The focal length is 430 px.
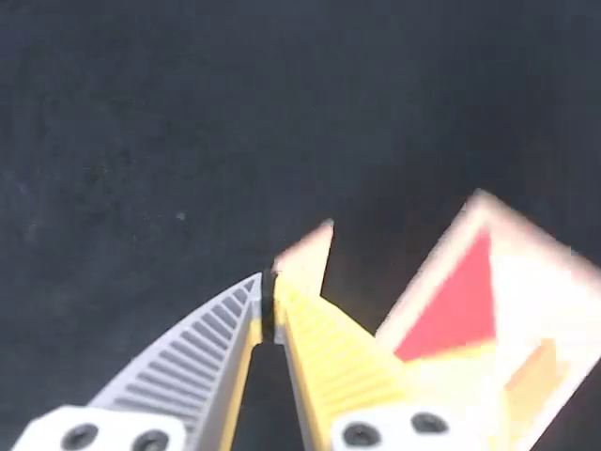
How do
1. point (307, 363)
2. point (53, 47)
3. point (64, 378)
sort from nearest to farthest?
point (307, 363) → point (53, 47) → point (64, 378)

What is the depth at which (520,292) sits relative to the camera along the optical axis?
0.228 metres

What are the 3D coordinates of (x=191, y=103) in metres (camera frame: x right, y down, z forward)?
(-0.043, -0.050, 0.186)

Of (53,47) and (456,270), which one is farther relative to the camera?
(456,270)

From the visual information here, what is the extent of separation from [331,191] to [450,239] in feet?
0.221

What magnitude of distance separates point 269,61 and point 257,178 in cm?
5.1

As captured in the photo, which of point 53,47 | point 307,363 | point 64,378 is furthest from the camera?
point 64,378

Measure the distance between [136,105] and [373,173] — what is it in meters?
0.110

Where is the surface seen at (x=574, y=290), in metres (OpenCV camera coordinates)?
(0.154, 0.038, 0.232)

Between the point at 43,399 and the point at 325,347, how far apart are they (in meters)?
0.171

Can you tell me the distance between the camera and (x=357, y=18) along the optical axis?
189 millimetres

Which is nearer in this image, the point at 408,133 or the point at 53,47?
the point at 53,47

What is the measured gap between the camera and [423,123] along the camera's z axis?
0.667ft

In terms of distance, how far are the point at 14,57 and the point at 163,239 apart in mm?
94

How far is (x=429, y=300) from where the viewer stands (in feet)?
0.723

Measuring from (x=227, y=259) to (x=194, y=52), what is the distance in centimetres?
9.3

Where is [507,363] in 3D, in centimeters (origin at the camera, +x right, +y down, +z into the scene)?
(11.9, 7.9, 23.6)

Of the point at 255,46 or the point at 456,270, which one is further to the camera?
the point at 456,270

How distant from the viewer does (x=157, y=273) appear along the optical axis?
0.199 m

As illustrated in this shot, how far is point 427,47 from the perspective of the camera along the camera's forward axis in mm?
196

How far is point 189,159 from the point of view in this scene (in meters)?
0.190

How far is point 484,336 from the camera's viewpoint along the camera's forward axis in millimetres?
230

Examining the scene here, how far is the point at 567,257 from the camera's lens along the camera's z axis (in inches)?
9.00
